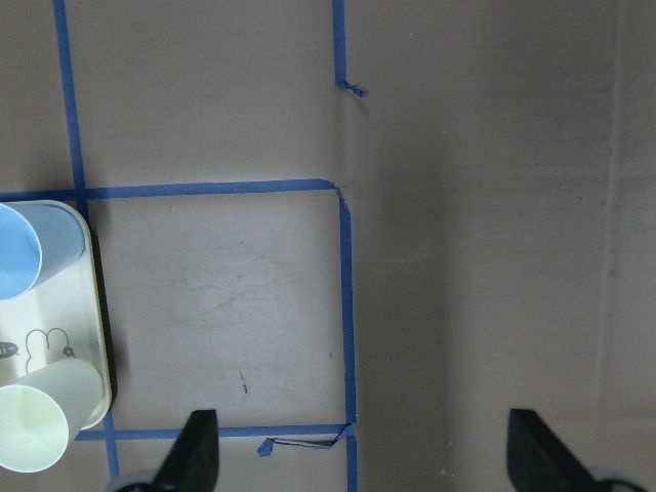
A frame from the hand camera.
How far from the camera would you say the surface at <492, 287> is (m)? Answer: 0.443 m.
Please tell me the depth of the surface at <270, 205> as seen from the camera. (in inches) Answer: 17.0 in.
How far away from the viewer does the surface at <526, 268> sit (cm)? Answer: 43.9 cm.
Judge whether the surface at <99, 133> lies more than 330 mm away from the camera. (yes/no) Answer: Yes.
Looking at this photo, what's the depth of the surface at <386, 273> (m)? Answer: 0.442 m.
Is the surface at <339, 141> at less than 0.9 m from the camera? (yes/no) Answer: Yes.
